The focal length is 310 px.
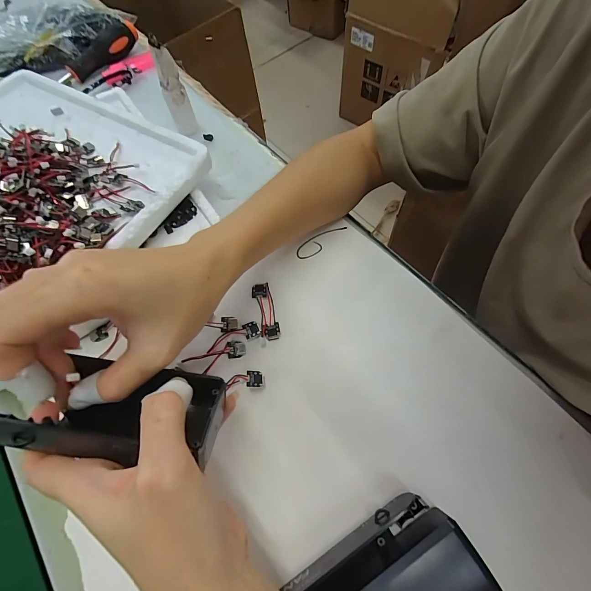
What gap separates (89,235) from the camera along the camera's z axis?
23.4 centimetres

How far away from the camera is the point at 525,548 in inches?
7.17

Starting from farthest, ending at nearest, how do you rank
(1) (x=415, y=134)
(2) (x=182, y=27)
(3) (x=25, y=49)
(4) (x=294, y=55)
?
(4) (x=294, y=55)
(2) (x=182, y=27)
(3) (x=25, y=49)
(1) (x=415, y=134)

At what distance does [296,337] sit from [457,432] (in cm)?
12.9

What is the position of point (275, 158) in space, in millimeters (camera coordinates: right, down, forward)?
(-22, -151, 343)

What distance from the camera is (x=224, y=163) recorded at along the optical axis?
0.337m

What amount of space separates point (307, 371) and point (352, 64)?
1.304 m

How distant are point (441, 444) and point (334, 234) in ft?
0.614

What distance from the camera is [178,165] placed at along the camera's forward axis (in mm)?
291

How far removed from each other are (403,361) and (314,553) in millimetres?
133

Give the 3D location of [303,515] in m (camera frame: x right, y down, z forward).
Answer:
(0.005, 0.138, 0.195)

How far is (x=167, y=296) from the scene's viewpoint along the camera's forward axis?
0.160 meters

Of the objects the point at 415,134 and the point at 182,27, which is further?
the point at 182,27

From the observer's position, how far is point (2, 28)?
41.7 cm

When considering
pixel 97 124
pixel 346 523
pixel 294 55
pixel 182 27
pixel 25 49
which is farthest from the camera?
pixel 294 55

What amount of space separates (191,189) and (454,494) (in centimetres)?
31.4

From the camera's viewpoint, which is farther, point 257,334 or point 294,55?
point 294,55

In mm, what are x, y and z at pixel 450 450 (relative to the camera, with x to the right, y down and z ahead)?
(103, 103, 208)

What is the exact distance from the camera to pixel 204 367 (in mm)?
238

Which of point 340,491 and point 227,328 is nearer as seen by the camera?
point 340,491

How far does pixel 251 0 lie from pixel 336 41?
57.0cm

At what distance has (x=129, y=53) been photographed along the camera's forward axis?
0.429 meters

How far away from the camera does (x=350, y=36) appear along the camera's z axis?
3.621 feet
